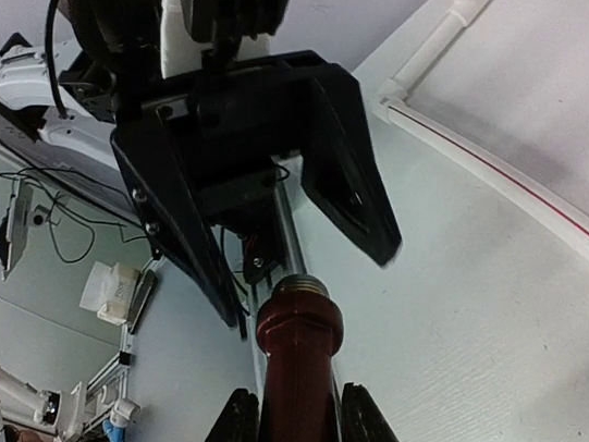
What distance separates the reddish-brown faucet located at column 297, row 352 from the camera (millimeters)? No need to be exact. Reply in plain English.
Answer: The camera is 94 mm from the reddish-brown faucet located at column 297, row 352.
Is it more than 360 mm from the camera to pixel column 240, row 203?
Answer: no
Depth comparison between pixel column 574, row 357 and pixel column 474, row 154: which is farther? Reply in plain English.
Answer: Pixel column 474, row 154, by depth.
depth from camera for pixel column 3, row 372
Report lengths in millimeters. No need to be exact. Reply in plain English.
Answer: It's roughly 699 mm from the lens.
